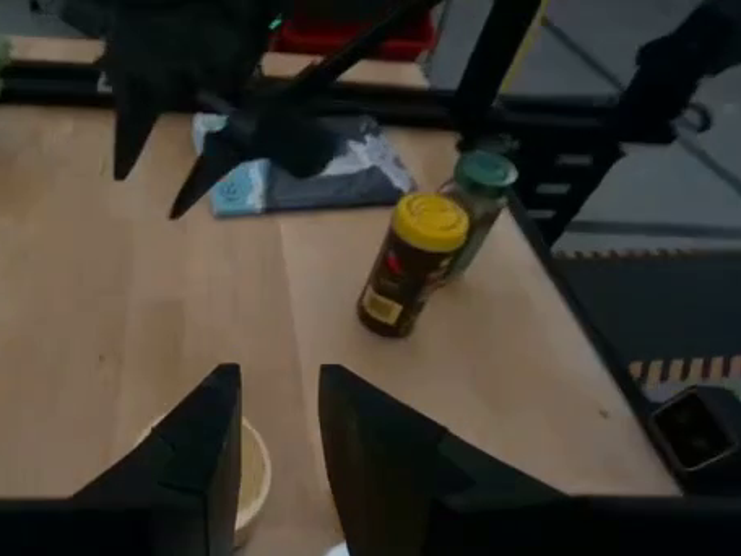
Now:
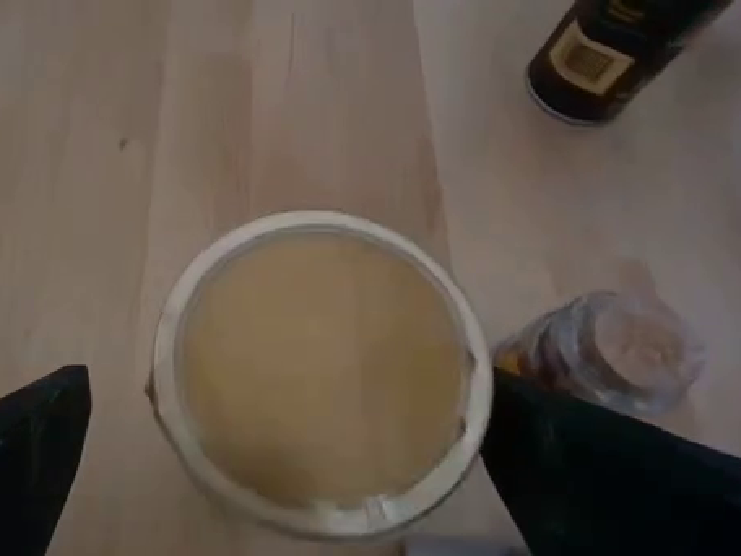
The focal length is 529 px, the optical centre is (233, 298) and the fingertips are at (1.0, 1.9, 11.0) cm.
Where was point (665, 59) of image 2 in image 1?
[419, 306]
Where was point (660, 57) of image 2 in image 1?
[415, 305]
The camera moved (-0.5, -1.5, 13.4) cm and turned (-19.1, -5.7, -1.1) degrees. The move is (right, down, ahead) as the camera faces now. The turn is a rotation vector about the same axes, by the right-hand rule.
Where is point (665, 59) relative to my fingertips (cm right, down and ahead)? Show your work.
In image 1: (419, 306)
Lens distortion: small
Without the rotation = (419, 306) rotated by (19.1, 5.7, 1.1) degrees = (494, 125)
Disparity in x = 494 - 665 = -171 px
Pixels from centre = 494 - 233 = 261 px
Depth = (focal length * move right - pixels from centre * move ahead) / disparity = (529 * (-0.5) - 261 * 13.4) / (-171) = (-264.5 - 3497.4) / (-171) = -3761.9 / (-171) = 22.0 cm
Right of the camera ≈ 18.2 cm
Down from the camera ≈ -10.1 cm
From the fingertips = (right, down, depth) - fingertips = (18.2, -10.1, 22.0) - (1.0, 1.9, 11.0) = (17.2, -12.0, 11.0) cm
Is that point where the fingertips would close? no
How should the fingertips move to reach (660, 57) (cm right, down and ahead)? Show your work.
In image 1: (415, 305)
Lens distortion: small
Without the rotation = (415, 305) rotated by (19.1, 5.7, 1.1) degrees = (490, 123)
Disparity in x = 490 - 660 = -170 px
Pixels from centre = 490 - 233 = 257 px
Depth = (focal length * move right - pixels from centre * move ahead) / disparity = (529 * (-0.5) - 257 * 13.4) / (-170) = (-264.5 - 3443.8) / (-170) = -3708.3 / (-170) = 21.8 cm
Right of the camera ≈ 17.9 cm
Down from the camera ≈ -10.1 cm
From the fingertips = (right, down, depth) - fingertips = (17.9, -10.1, 21.8) - (1.0, 1.9, 11.0) = (16.9, -12.0, 10.8) cm
Is that point where the fingertips would close? no
